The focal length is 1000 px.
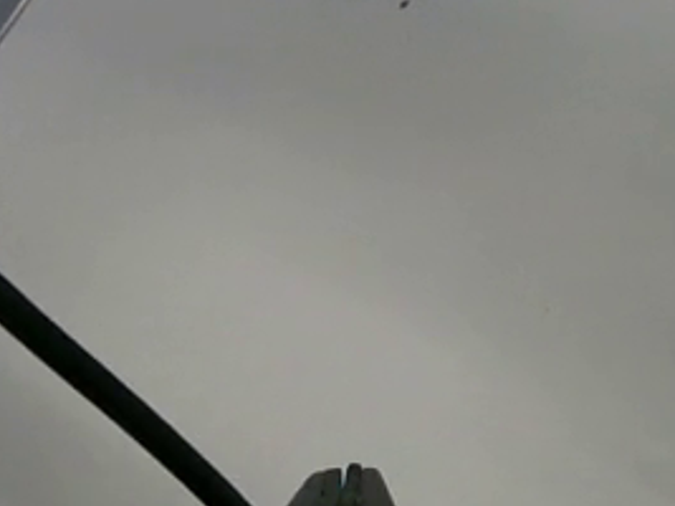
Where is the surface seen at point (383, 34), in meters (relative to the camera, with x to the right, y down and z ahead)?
(0.021, -0.098, 0.467)

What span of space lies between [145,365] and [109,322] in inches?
1.44

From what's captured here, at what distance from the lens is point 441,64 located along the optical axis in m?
0.439

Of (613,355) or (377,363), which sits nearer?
(613,355)

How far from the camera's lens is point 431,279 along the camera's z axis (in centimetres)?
38.9

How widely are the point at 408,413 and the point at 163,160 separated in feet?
0.677

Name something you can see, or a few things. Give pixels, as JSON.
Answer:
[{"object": "thin dark cord", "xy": [13, 309]}]

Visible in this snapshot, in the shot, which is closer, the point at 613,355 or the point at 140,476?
the point at 613,355

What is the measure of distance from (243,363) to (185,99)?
0.529 feet

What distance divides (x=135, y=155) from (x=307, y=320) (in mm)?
157

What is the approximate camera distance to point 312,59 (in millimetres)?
483

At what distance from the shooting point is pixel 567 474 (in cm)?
32.3

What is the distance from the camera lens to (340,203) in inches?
17.00

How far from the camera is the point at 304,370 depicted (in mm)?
399

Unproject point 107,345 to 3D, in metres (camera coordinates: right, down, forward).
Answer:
(-0.106, 0.043, 0.464)

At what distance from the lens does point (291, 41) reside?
1.627 feet

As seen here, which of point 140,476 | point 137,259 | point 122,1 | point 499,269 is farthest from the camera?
point 122,1

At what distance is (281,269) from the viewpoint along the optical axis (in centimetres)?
43.1
